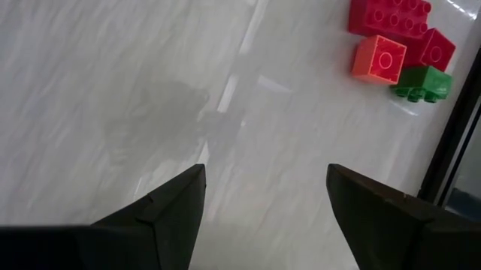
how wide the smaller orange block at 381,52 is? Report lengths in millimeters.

39

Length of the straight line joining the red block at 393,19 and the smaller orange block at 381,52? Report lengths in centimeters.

2.9

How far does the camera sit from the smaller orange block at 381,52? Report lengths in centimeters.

20.2

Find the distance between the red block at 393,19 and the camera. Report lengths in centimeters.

20.0

